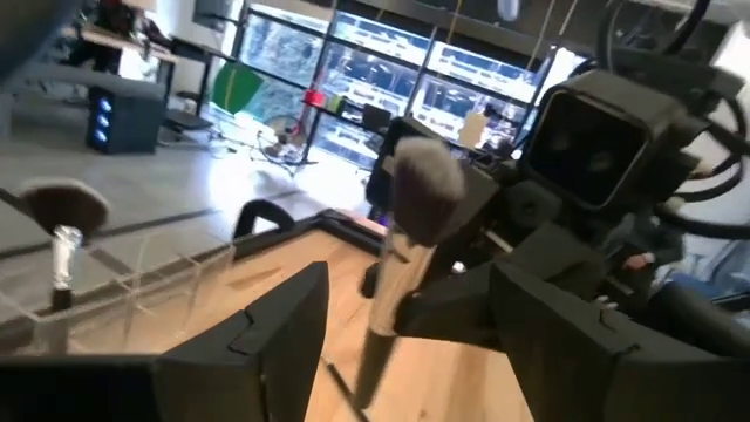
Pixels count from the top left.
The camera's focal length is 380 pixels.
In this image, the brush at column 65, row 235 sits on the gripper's left.
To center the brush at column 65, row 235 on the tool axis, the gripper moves 24.7 centimetres to the left and 5.6 centimetres down.
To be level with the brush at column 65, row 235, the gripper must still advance 16.4 centimetres.
